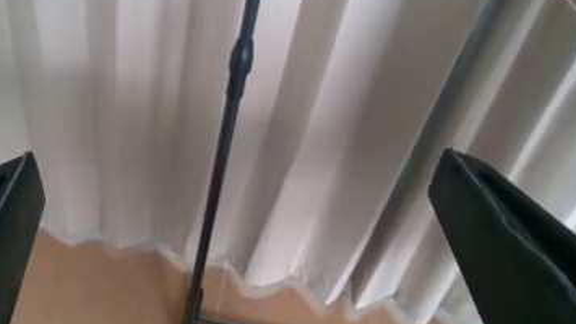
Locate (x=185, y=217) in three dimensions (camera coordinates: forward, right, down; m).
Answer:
(1.383, -0.273, 0.148)

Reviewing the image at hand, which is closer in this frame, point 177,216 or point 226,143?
point 226,143

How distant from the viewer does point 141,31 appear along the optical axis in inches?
42.44

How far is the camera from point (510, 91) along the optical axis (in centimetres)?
113.7

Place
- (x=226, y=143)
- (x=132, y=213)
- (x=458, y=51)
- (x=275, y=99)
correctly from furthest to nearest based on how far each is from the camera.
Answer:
(x=132, y=213), (x=275, y=99), (x=458, y=51), (x=226, y=143)

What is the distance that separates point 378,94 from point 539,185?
428 millimetres

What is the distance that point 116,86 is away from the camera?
1.14 m

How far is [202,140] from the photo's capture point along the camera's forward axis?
4.032 ft

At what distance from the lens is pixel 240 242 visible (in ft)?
4.70

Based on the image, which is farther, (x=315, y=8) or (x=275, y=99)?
(x=275, y=99)

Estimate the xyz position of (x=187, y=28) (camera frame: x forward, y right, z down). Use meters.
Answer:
(1.114, -0.214, -0.282)

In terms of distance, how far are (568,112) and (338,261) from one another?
60.3cm

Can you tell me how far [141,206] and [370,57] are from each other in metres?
0.71

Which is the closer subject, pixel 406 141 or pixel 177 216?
pixel 406 141

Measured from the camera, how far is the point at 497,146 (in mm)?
1191

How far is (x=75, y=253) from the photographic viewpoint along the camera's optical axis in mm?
1449

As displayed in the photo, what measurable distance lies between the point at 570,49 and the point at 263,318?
92.5cm

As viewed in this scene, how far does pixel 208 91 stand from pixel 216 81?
3.6cm

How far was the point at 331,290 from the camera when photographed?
1.45 m

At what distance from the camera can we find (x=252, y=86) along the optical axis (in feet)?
3.78

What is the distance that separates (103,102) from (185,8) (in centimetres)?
29.2

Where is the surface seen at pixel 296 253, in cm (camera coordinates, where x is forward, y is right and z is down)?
(146.1, 1.8, 25.1)

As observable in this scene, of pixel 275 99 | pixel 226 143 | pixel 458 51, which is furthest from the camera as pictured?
pixel 275 99
